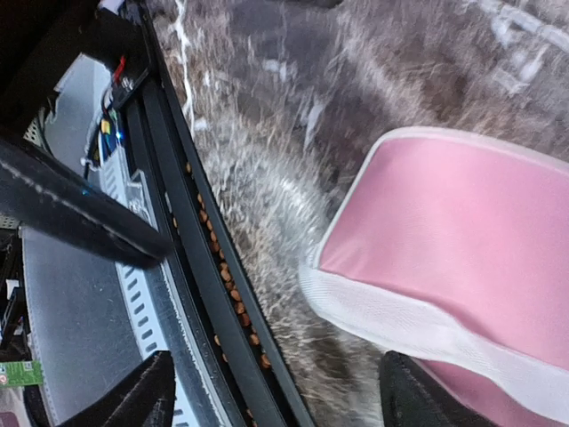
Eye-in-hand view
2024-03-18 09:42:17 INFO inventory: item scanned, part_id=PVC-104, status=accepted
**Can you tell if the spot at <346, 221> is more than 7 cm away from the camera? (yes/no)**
yes

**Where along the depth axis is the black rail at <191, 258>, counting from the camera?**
About 20.0 cm from the camera.

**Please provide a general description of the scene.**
A pink fabric-like item with a pale border rests on a mottled grey and brown surface on the right. Black rails run diagonally along the edge of that surface, with small brown pieces visible in the channel between them. On the left are a grey panel, a pale slotted strip, some wires and a blurred dark object close to the camera.

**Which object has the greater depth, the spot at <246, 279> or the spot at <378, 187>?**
I'd go with the spot at <246, 279>.

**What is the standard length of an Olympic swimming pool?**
An Olympic swimming pool is 50 metres long.

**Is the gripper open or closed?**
The gripper appears to be open, as there is a wide gap between the two dark fingers at the bottom edge.

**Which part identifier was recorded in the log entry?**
The recorded part identifier was PVC-104.

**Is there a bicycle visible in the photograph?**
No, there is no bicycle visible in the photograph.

